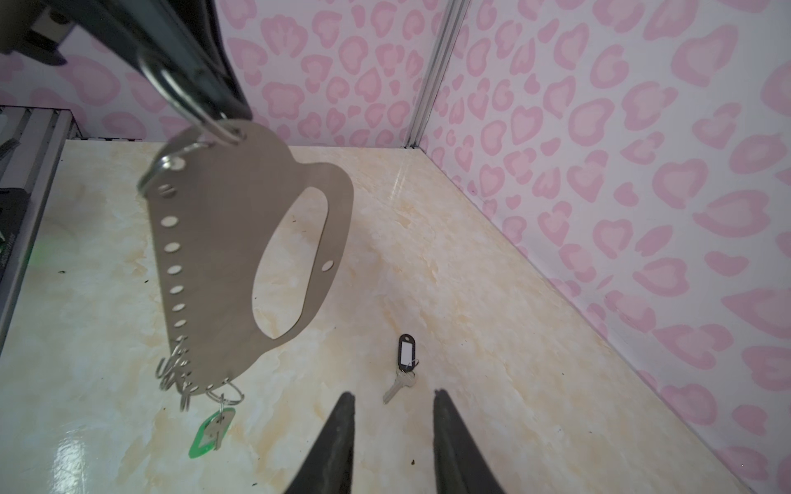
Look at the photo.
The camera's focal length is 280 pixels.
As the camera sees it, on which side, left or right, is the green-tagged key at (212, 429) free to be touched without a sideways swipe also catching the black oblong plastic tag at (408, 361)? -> left
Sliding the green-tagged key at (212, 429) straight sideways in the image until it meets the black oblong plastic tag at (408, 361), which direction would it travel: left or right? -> right
